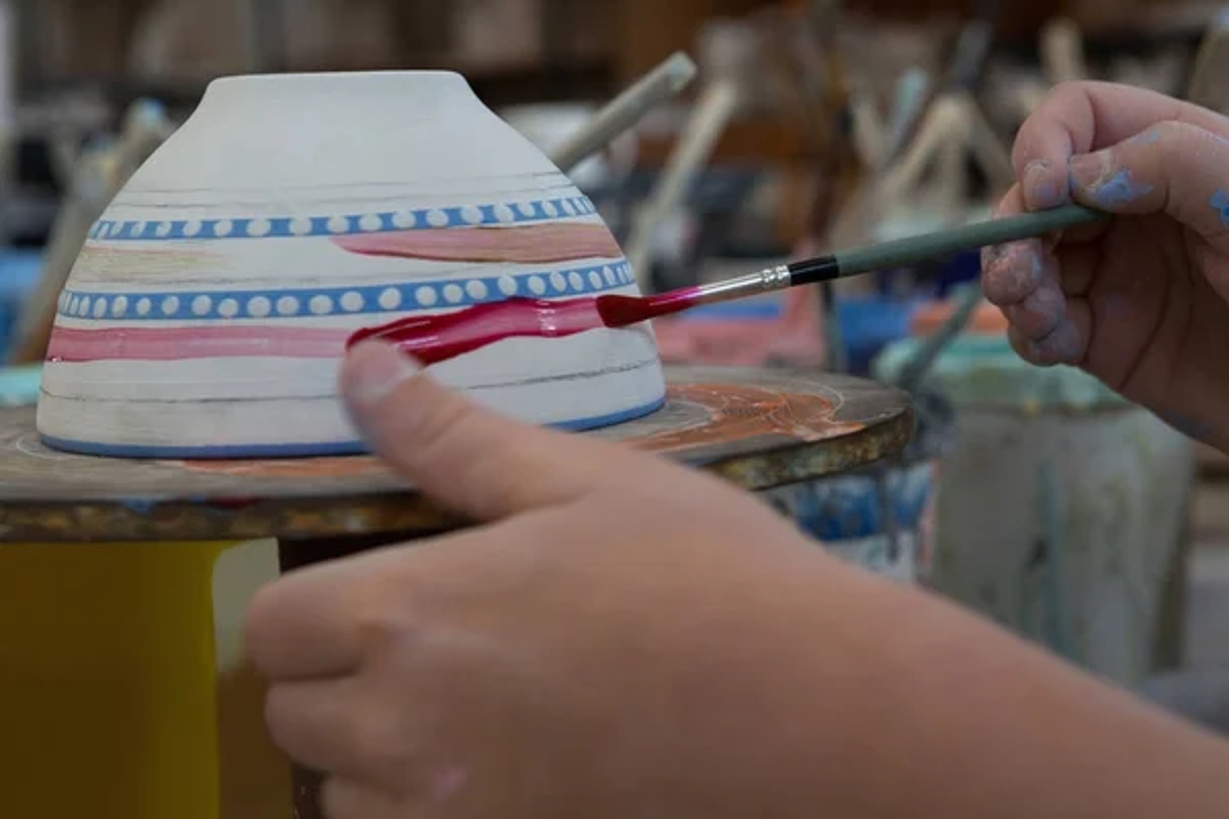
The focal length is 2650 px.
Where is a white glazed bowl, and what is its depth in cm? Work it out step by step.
Pixel: (322, 269)
Edges: (58, 318), (605, 226)
Apparent size = √((605 - 58)² + (318 - 226)²) = 555 px
Real size ≈ 12.5 cm
Distance = focal length · real size / apparent size = 2650 · 12.5 / 555 = 59.7 cm
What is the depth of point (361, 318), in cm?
58.3
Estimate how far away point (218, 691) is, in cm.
66.2
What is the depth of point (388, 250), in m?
0.589
